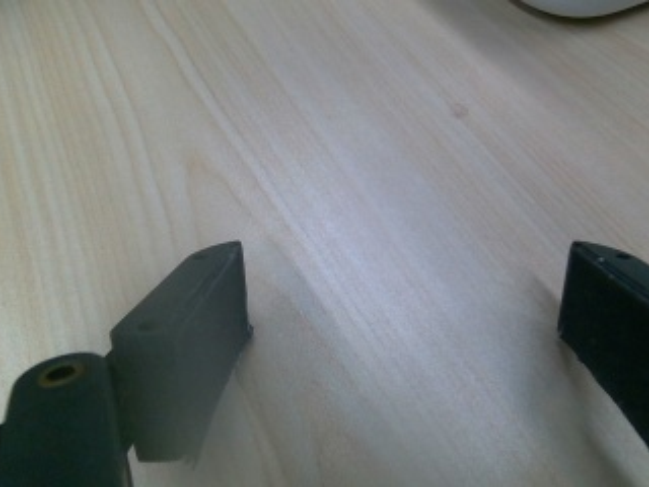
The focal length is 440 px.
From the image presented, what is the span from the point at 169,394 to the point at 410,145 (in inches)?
3.81

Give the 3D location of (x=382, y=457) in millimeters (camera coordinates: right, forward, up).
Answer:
(12, 90, -44)

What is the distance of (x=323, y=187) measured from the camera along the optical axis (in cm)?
12.6

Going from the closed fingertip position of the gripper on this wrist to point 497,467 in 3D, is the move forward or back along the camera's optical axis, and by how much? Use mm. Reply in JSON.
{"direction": "back", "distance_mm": 24}

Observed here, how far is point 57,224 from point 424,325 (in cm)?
10.3

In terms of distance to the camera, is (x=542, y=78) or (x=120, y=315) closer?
(x=120, y=315)

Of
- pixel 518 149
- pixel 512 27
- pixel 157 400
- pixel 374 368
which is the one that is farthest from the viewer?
pixel 512 27

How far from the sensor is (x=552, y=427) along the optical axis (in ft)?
0.29

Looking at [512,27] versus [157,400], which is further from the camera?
[512,27]

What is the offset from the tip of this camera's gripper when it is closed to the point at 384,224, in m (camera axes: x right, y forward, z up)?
(-0.003, 0.007, 0.012)

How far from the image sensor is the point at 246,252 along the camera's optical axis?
11.6cm

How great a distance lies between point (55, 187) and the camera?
0.14 m

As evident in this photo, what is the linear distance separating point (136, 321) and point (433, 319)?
0.07 m

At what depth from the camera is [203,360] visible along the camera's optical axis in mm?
71

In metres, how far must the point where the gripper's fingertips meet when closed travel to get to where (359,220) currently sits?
0.02

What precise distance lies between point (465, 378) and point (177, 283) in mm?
64

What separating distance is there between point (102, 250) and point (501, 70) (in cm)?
13.5

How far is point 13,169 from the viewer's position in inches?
5.50

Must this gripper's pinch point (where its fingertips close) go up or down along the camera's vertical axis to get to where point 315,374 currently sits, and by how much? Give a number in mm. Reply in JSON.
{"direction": "down", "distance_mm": 23}

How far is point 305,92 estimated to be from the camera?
0.14 metres

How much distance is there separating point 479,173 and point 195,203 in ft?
0.27

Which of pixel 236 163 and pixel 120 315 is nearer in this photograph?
pixel 120 315

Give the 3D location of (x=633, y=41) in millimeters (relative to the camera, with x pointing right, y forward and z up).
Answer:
(109, 145, 71)

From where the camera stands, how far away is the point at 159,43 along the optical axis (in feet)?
0.54

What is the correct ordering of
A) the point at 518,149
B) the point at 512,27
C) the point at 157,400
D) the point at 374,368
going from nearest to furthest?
the point at 157,400 → the point at 374,368 → the point at 518,149 → the point at 512,27

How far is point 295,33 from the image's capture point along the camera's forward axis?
161mm

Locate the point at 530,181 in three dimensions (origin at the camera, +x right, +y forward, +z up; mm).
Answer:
(59, 120, 18)
